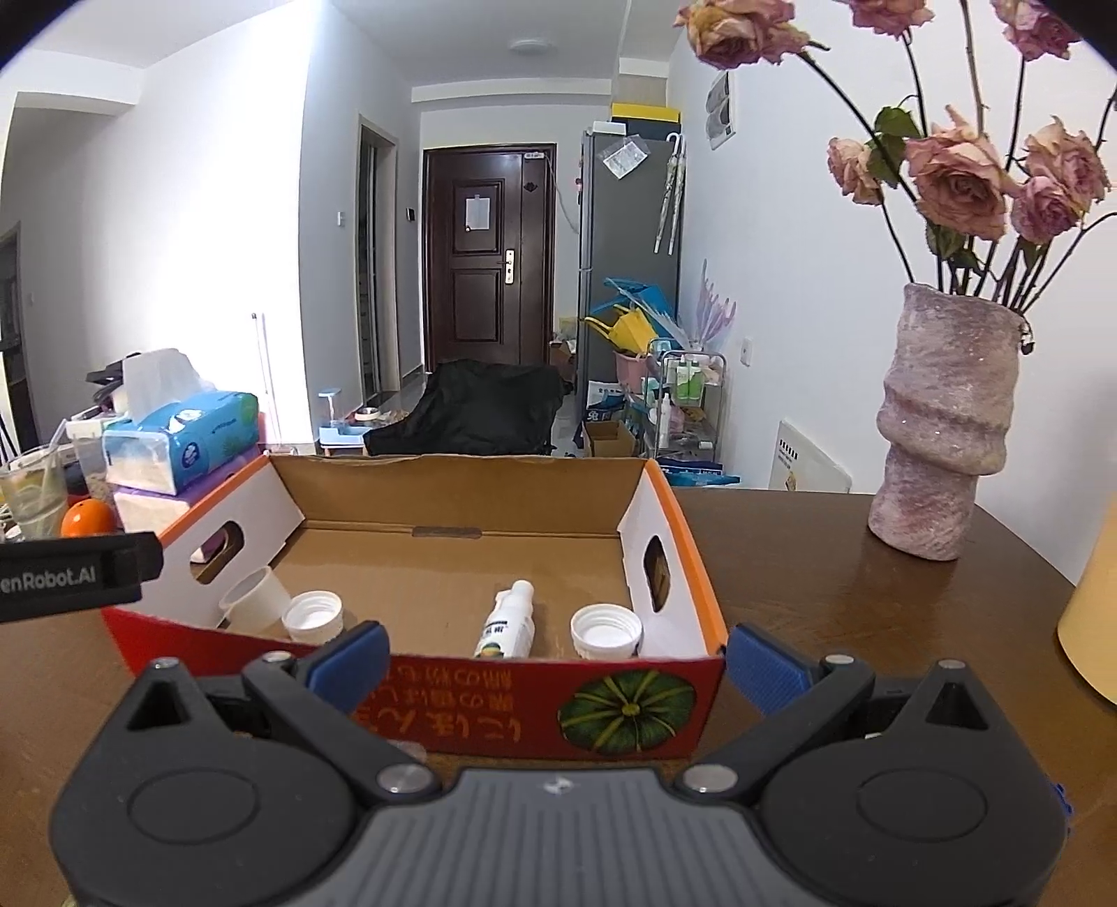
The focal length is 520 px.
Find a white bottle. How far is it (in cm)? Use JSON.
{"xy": [509, 628], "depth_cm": 27.6}
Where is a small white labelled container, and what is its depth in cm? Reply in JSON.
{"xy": [607, 631], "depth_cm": 30.1}
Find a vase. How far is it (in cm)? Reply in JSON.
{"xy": [944, 417], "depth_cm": 34.3}
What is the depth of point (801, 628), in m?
0.321
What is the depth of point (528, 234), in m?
4.119
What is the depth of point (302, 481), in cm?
41.1
